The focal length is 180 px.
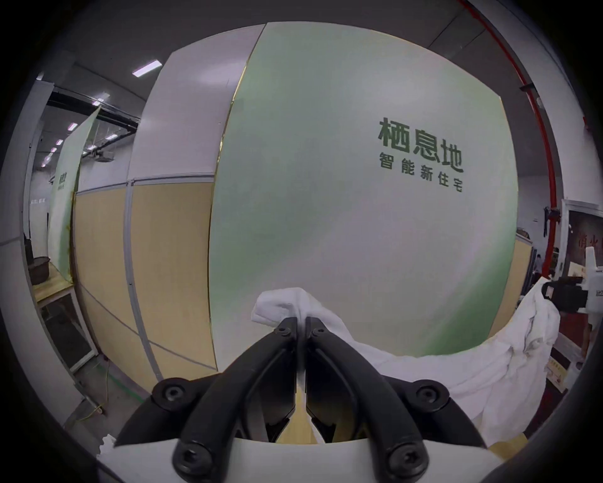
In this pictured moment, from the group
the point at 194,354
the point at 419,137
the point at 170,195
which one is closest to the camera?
the point at 419,137

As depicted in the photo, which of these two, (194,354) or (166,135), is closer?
(166,135)

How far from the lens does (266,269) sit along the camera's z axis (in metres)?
0.446

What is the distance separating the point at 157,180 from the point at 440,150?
0.887 metres

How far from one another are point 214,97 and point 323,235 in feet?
1.805

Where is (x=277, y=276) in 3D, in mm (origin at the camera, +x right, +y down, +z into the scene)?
(-63, 86, 447)

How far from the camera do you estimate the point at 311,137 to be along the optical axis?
40.1 cm

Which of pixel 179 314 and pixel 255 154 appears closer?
pixel 255 154

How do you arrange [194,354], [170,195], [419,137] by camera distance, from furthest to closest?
[194,354], [170,195], [419,137]

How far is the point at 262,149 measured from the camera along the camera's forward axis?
41.0 centimetres

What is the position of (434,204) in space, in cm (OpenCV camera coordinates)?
(36.9, -10.6, 40.4)

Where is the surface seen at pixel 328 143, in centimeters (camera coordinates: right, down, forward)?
(6.6, -24.7, 40.1)

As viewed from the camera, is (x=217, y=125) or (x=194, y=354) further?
(x=194, y=354)

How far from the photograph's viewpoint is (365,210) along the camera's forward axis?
0.418 m

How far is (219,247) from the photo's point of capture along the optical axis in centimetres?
44.4

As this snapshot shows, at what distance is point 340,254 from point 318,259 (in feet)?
0.187

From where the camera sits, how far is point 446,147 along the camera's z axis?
37.7cm

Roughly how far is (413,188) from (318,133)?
11.28 inches

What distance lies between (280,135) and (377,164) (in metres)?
0.259

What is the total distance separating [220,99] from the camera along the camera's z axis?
0.398m

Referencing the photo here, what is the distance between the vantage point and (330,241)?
0.431 meters

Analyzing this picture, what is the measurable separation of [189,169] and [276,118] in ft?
0.937

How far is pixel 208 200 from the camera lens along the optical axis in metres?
0.432
